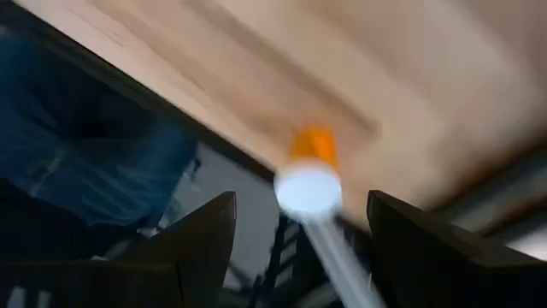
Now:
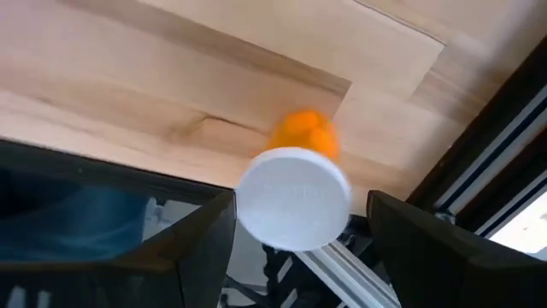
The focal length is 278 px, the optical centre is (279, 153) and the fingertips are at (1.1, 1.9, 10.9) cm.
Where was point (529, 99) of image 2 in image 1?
[508, 185]
